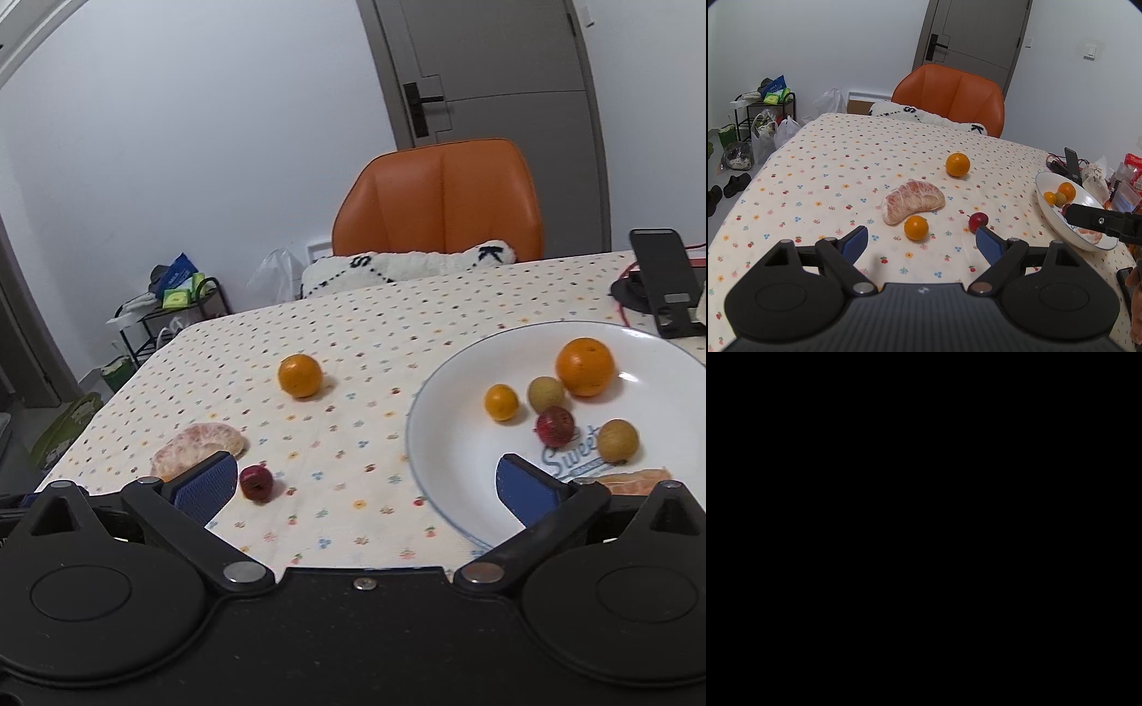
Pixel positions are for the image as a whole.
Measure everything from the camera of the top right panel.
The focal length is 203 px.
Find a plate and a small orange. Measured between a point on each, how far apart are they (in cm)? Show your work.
Plate: at (1050, 214), depth ≈ 24.6 cm
Small orange: at (916, 227), depth ≈ 19.8 cm
Offset across the image ≈ 18.9 cm
Depth offset = 24.6 − 19.8 = 4.8 cm
Distance = √(offset across the image² + depth offset²) = √(18.9² + 4.8²) = 19.5 cm
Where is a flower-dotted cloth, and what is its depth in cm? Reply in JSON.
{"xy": [822, 173], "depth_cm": 25.9}
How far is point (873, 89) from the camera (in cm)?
153.8
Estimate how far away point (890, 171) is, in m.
0.300
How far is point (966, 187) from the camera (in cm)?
30.8
